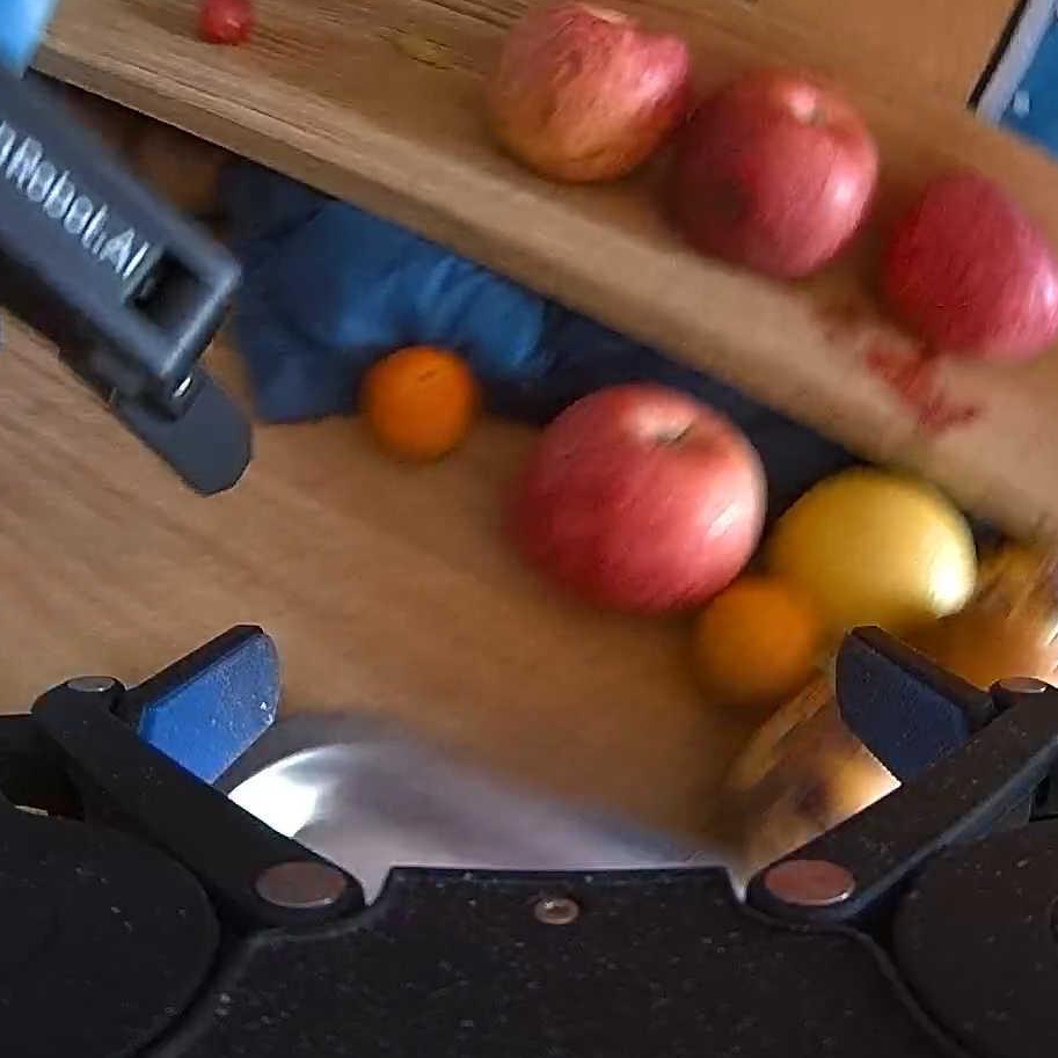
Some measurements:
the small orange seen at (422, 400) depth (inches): 10
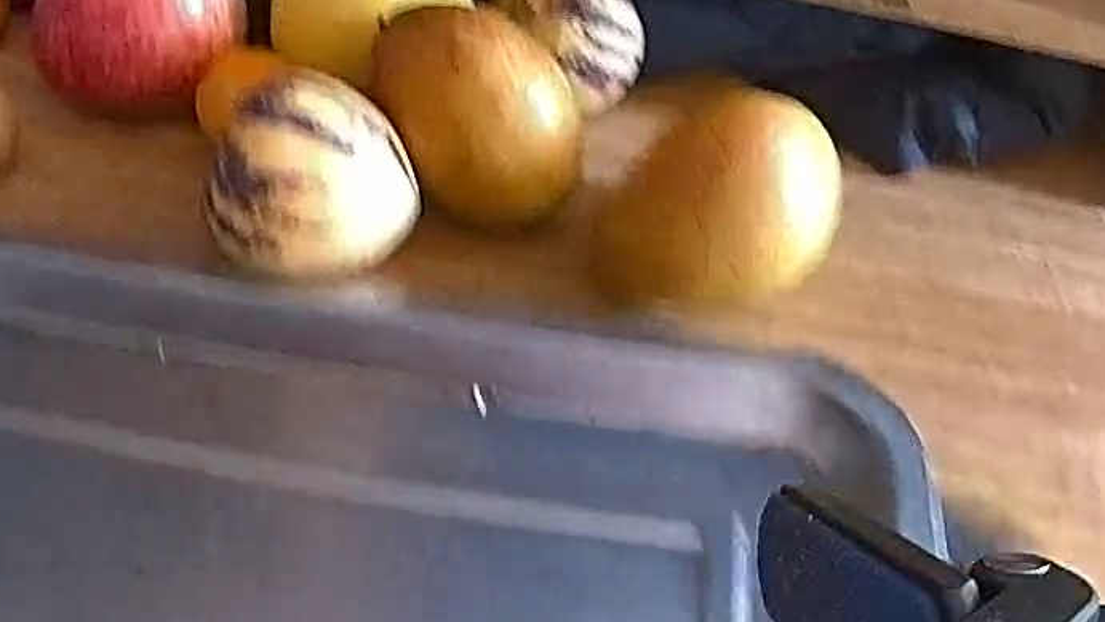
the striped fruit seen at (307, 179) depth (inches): 12
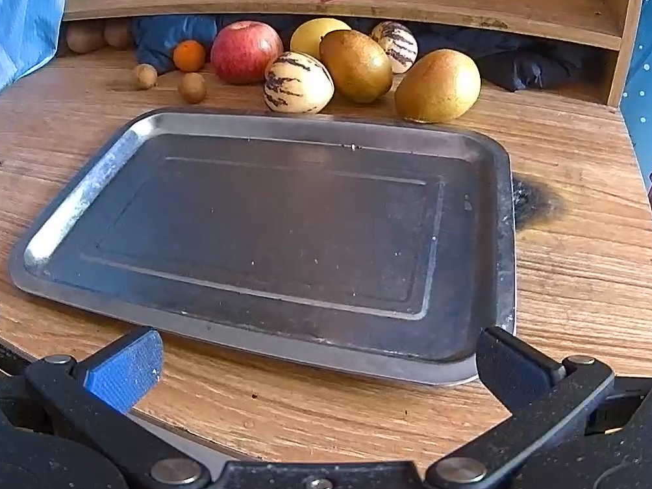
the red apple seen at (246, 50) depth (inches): 17
